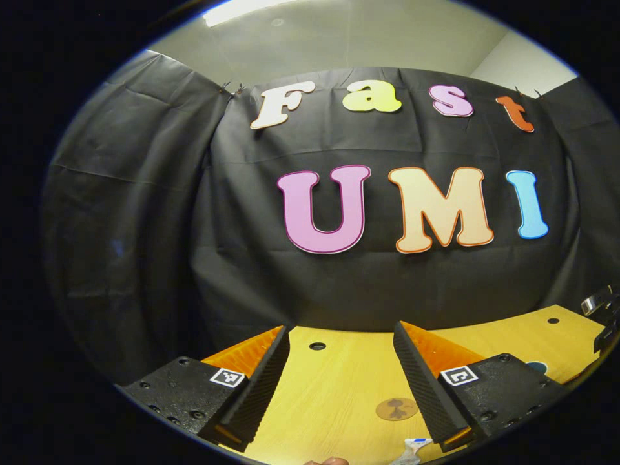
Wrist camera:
Has the spot at <296, 154> got more than 0.39 meters of space between it and the camera? Yes
What's the distance from my viewpoint to the spot at <495, 179>? Report lengths in m. 0.487 meters
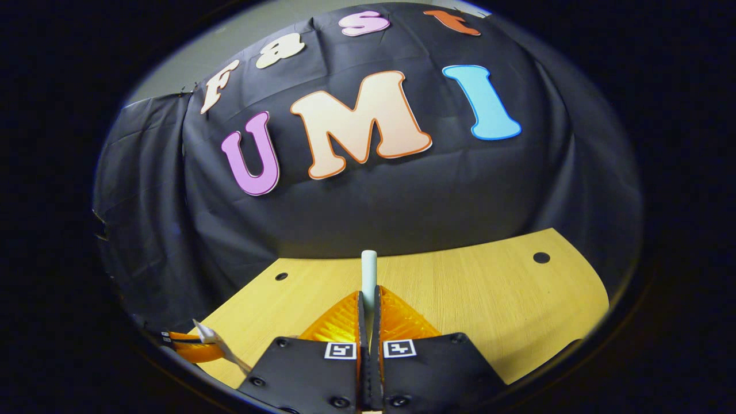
Has the spot at <506, 171> got more than 0.8 meters of space between it and the camera? No
What's the distance from my viewpoint to the spot at <419, 85>? Report lengths in m. 0.378 meters
